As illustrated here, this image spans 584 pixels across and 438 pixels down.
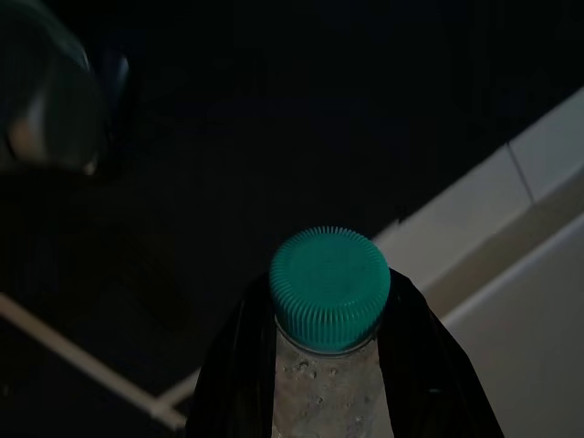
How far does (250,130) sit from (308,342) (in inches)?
18.74

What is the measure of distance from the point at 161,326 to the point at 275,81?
421 mm

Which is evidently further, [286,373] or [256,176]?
[256,176]

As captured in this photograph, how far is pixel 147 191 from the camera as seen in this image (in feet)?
1.751

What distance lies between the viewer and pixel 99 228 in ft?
1.769

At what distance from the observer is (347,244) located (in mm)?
92

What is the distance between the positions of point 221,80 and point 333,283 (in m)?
0.479

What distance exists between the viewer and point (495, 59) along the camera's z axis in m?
0.556

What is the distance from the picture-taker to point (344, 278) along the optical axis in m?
0.085

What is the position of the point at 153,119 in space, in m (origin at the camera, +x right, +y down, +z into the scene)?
(-0.191, -0.130, 0.508)

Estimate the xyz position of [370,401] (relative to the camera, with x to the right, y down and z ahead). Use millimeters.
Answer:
(24, 56, 110)

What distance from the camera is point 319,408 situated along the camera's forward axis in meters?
0.108

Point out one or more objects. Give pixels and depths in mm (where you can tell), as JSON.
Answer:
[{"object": "teal cap", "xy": [328, 286], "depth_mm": 83}, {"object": "clear bottle", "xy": [327, 393]}]

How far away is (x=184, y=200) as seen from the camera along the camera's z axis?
0.545 meters

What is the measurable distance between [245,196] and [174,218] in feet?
0.364

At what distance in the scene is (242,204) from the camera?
55.8 centimetres
